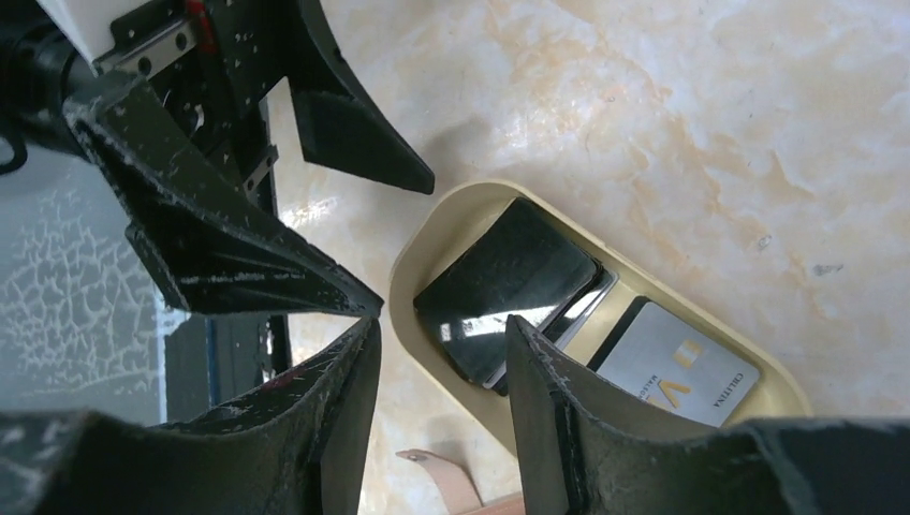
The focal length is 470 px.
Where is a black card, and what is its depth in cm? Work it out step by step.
Position in the image: (523, 270)
Edges: (444, 348), (559, 234)
Apparent span = √((559 − 444)² + (348 − 234)²) = 162 px
Real span ≈ 8.4 cm
Depth = focal length × real span ÷ apparent span = 470 × 8.4 ÷ 162 = 24.4 cm
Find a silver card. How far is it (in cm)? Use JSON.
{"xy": [668, 364], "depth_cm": 21.0}
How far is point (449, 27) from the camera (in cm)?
29.5
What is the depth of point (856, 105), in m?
0.198
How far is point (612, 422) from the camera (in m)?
0.070
